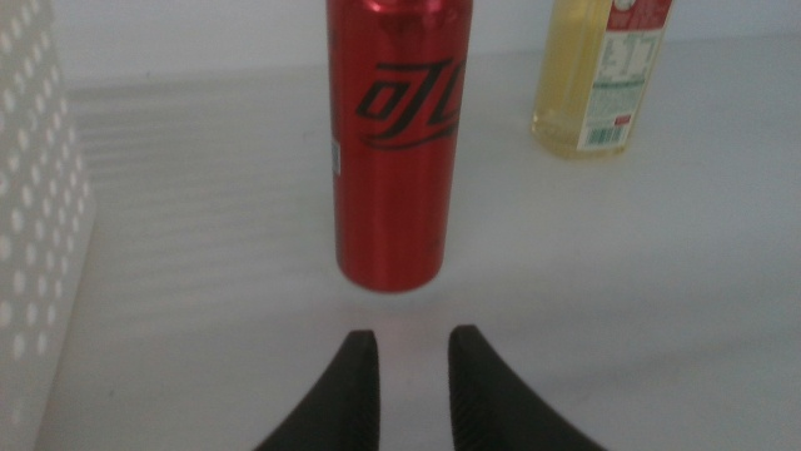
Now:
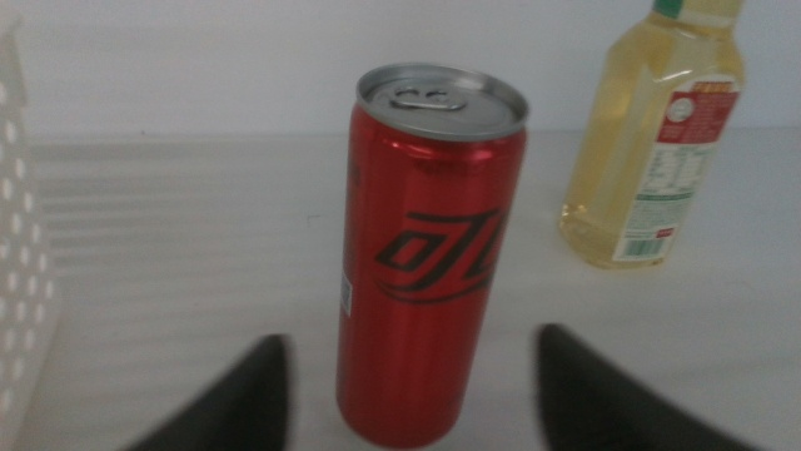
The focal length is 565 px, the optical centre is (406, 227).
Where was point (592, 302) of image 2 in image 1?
[560, 185]
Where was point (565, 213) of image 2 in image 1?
[535, 118]
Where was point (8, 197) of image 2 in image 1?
[50, 94]
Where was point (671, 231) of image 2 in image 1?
[628, 118]
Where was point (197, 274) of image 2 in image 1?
[210, 183]
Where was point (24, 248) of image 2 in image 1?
[65, 142]
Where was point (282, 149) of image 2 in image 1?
[277, 83]
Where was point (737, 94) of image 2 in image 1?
out of view
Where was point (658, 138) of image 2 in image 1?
[608, 27]
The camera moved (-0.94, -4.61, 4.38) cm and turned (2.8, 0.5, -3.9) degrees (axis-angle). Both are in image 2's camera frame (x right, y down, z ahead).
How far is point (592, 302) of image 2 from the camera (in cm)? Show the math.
Same point in image 1: (560, 185)
Lens distortion: small
With the camera's turn undone = (560, 185) rotated by (-2.8, -0.5, 3.9) degrees = (556, 223)
Disparity in y = 223 − 302 = -79 px
Pixels from centre = 223 − 227 = -4 px
Depth = (focal length × move down − pixels from centre × move ahead) ÷ disparity = (565 × (-4.61) − (-4) × 4.38) ÷ (-79) = (-2604.65 − (-17.52)) ÷ (-79) = -2587.13 ÷ (-79) = 32.7 cm
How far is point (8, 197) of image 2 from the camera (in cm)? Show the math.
Same point in image 1: (50, 94)
Lens distortion: small
With the camera's turn undone = (50, 94) rotated by (-2.8, -0.5, 3.9) degrees = (56, 98)
Disparity in y = 98 − 197 = -99 px
Pixels from centre = 98 − 227 = -129 px
Depth = (focal length × move down − pixels from centre × move ahead) ÷ disparity = (565 × (-4.61) − (-129) × 4.38) ÷ (-99) = (-2604.65 − (-565.02)) ÷ (-99) = -2039.63 ÷ (-99) = 20.6 cm
